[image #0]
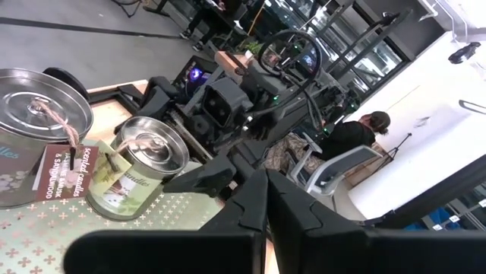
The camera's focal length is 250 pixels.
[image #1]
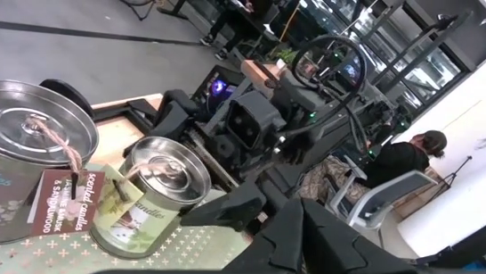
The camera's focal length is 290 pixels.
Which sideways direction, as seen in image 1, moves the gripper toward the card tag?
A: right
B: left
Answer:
B
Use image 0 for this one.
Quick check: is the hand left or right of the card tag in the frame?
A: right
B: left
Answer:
A
